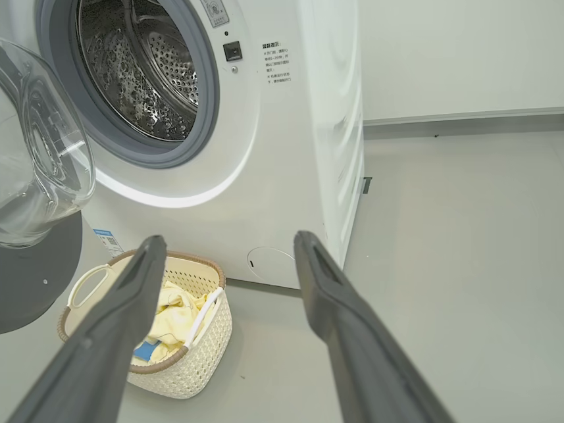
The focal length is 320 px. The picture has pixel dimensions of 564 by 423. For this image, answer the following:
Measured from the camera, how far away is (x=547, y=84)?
0.975m

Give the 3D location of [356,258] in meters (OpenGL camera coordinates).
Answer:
(0.166, -0.107, -0.774)

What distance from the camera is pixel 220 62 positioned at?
0.449 metres

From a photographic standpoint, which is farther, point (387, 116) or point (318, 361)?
point (387, 116)

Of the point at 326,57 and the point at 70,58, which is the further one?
the point at 70,58

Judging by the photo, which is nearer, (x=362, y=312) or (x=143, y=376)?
(x=362, y=312)

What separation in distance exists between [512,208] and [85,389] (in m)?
0.955

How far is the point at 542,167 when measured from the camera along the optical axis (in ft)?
3.055

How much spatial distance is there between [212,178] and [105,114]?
265mm

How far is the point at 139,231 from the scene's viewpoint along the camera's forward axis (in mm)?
720

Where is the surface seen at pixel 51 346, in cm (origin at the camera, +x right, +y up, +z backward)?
(-54.0, -31.8, -67.6)

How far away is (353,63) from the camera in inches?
26.84

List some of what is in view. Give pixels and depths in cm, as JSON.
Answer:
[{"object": "clothes", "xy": [172, 306], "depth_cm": 58.0}]

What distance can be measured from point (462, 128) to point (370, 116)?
294 millimetres

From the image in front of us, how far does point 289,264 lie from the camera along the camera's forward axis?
63.6cm

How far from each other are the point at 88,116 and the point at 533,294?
886mm

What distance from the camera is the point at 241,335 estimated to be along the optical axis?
2.118 ft

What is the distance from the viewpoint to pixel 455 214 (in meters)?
0.839
